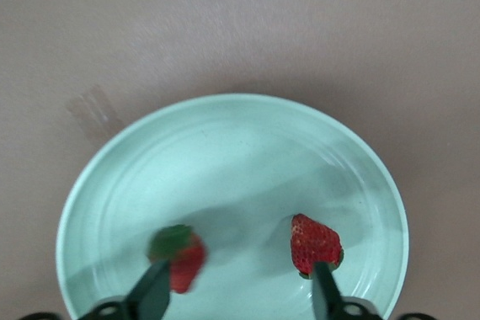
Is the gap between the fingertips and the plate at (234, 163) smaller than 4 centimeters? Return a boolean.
False
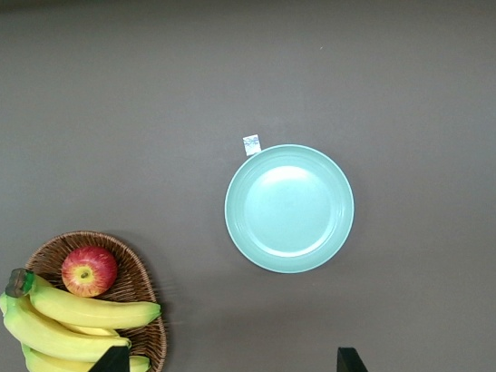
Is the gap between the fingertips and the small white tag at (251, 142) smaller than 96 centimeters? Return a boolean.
True
